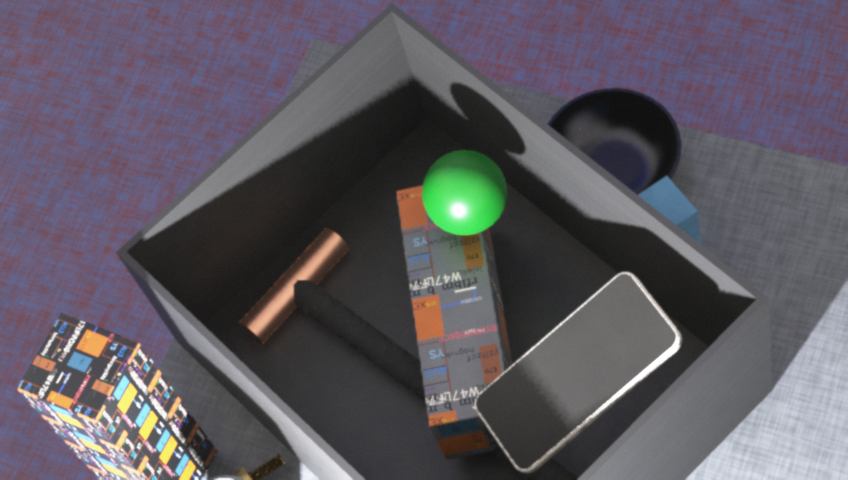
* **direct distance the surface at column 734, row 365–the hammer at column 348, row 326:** 1.1 feet
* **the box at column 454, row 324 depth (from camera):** 4.9 feet
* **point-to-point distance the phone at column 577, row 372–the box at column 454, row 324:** 0.4 feet
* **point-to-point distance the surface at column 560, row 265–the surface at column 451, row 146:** 0.5 feet
